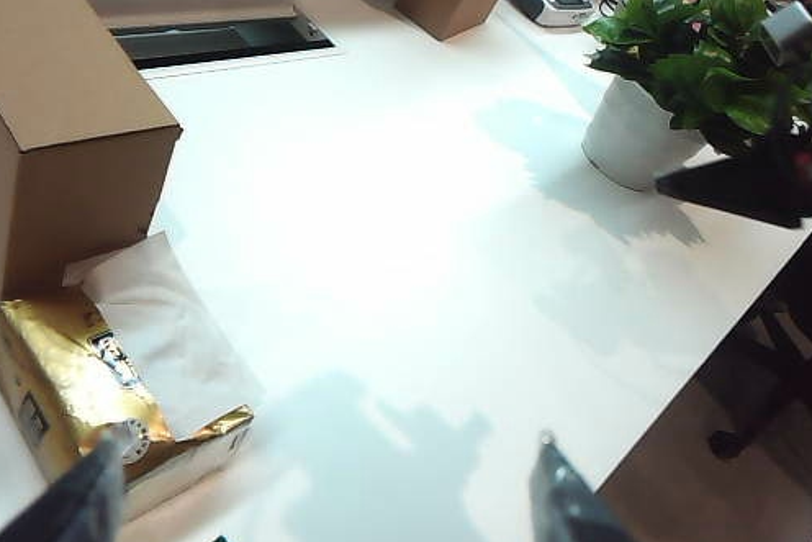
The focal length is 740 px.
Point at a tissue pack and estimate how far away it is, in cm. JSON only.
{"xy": [63, 372], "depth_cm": 41.8}
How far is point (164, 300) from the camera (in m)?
0.479
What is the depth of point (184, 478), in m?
0.445
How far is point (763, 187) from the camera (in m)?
0.426
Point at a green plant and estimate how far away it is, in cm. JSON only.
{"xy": [696, 54], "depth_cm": 87.9}
